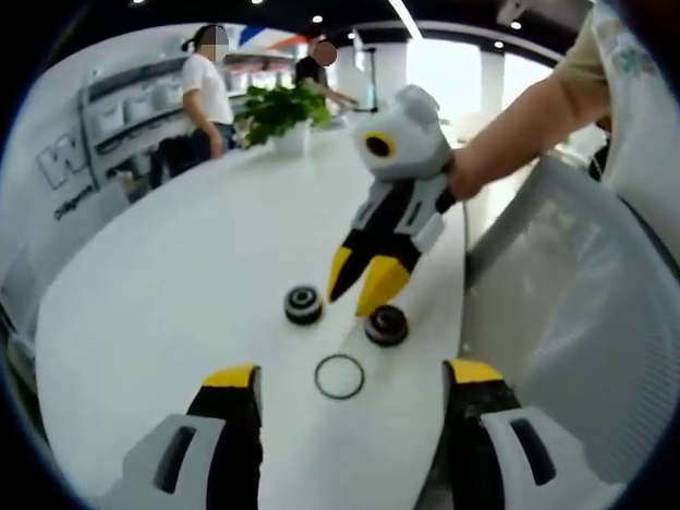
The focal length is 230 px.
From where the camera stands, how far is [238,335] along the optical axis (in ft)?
0.742

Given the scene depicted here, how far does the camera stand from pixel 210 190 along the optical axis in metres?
0.625

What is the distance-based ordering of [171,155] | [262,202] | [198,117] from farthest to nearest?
[171,155]
[198,117]
[262,202]

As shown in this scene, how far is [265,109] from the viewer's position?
2.160ft

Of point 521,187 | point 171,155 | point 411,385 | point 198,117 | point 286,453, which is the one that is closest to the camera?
point 286,453

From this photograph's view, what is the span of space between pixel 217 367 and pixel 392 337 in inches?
7.07

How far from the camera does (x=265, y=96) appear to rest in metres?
0.657

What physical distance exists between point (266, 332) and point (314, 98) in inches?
30.45

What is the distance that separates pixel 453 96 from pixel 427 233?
4670mm

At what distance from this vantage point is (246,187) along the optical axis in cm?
58.5

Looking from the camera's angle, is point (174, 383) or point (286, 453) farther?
point (174, 383)

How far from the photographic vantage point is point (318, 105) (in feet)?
2.352

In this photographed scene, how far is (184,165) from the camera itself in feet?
4.496

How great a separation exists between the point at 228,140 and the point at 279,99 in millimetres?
662

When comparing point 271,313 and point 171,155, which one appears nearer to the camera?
point 271,313

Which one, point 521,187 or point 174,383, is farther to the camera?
point 521,187

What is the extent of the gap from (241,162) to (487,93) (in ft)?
14.973

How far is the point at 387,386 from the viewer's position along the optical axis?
6.86 inches

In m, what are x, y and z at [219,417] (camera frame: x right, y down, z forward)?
(-0.043, 0.057, 0.059)

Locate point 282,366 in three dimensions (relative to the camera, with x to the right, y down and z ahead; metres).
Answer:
(-0.055, 0.105, 0.197)

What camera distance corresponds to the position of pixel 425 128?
15.6cm

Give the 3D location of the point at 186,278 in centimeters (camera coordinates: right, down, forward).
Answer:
(-24.3, 3.6, 30.8)

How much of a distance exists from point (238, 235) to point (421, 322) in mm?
330
